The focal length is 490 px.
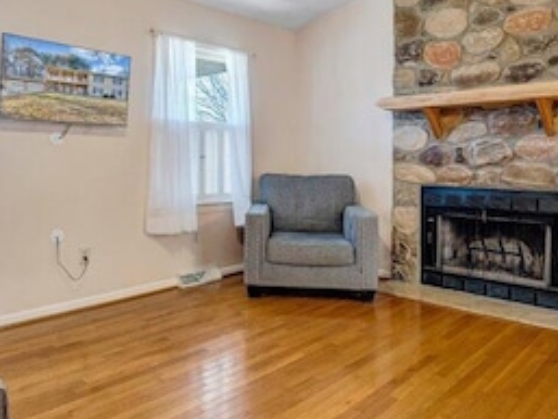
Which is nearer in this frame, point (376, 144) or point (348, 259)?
point (348, 259)

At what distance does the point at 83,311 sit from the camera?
3126 millimetres

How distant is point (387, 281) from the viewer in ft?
13.8

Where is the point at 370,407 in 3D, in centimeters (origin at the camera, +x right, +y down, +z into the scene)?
(34, 79, 216)

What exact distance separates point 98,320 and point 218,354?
90 centimetres

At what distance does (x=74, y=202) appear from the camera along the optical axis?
3.07 metres

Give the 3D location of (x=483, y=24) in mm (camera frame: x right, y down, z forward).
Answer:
(1439, -1367, 3687)

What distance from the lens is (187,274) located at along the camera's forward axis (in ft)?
12.6

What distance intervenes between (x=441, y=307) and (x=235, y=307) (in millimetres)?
1401

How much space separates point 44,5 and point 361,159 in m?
2.75

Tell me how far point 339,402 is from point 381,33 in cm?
306

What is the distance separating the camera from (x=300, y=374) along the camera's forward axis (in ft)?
7.91

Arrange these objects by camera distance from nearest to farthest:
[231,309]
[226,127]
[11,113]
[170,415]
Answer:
[170,415] < [11,113] < [231,309] < [226,127]

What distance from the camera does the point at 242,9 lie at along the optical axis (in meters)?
4.00

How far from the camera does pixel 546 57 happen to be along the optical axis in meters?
3.49

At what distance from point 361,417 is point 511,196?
2.23m

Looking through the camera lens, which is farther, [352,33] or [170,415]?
[352,33]

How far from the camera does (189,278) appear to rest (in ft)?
12.6

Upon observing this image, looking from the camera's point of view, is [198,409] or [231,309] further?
[231,309]

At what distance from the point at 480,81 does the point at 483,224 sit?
105 centimetres

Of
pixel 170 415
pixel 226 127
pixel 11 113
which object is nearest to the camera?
pixel 170 415

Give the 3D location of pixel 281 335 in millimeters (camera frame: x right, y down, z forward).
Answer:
(-25, 692, 2891)

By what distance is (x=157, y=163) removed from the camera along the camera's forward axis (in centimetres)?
347
